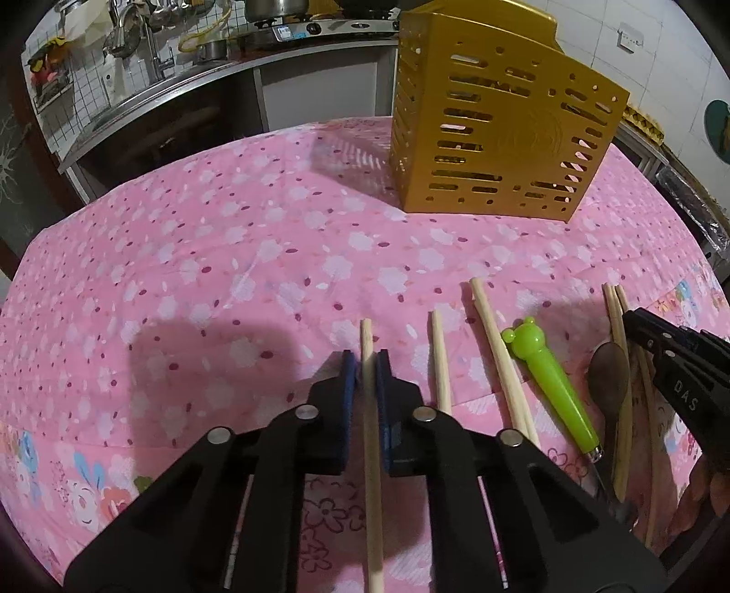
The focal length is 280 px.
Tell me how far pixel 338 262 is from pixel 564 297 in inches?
5.58

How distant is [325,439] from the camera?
0.07 m

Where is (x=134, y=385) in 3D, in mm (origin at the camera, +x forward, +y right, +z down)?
(108, -125, 52)

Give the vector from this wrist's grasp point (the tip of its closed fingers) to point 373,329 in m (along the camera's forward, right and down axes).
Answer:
(0.002, 0.005, -0.016)

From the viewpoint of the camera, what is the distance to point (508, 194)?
0.17 meters

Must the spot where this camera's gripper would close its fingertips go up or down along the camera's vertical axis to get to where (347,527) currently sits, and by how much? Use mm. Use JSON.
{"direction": "down", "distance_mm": 61}

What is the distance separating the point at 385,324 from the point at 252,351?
0.07 metres

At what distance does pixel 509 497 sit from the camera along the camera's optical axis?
1.85 inches

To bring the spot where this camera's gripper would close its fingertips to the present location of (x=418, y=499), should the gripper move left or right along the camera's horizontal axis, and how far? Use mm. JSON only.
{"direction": "right", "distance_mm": 22}

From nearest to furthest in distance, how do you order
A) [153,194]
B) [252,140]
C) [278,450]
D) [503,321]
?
[278,450]
[503,321]
[153,194]
[252,140]

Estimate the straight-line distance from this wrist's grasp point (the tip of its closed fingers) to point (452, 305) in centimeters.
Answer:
5.4

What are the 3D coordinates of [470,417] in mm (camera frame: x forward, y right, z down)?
(110, 47, 56)

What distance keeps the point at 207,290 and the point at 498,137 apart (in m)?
0.19

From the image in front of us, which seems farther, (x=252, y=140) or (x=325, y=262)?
(x=252, y=140)

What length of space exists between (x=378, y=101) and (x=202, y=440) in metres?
1.32

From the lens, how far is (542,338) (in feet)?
0.39

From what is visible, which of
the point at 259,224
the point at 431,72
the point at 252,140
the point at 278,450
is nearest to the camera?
the point at 278,450

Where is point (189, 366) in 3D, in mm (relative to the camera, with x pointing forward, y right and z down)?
(118, -88, 38)

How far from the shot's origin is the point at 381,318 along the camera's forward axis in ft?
0.45

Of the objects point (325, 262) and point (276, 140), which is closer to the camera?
point (325, 262)

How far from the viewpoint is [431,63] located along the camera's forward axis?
0.10 meters

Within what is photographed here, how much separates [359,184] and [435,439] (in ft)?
0.57

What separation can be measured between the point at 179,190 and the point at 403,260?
0.20 meters

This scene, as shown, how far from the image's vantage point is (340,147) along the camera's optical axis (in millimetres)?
224

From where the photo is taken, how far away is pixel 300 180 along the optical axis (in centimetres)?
19.7

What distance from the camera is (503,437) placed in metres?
0.06

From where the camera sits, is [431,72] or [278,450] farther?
[431,72]
